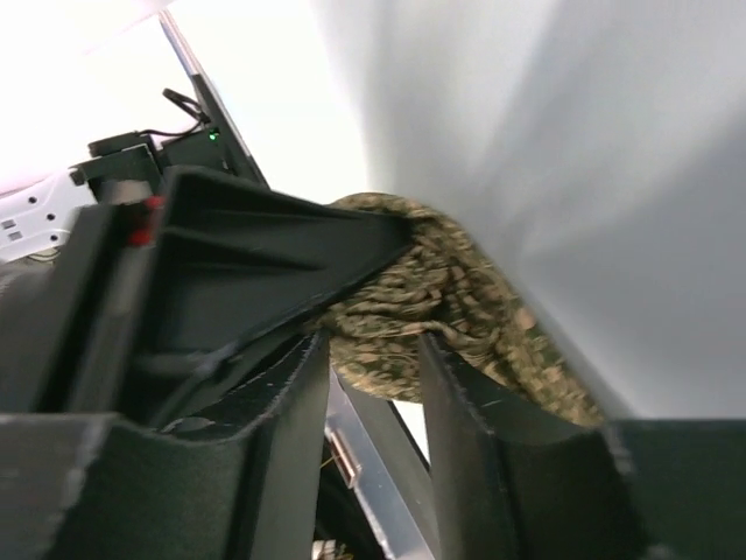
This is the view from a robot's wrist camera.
From the fingertips, the distance to the fabric at x=444, y=288 comes to 3 centimeters.
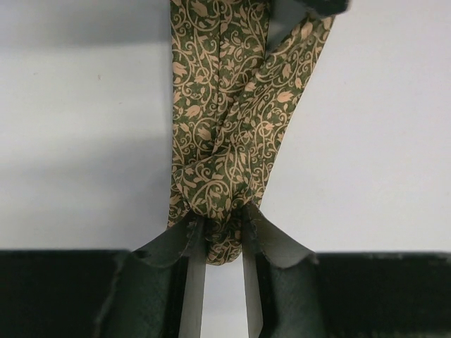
From the fingertips, the distance to the fabric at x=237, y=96 comes to 6 centimeters.
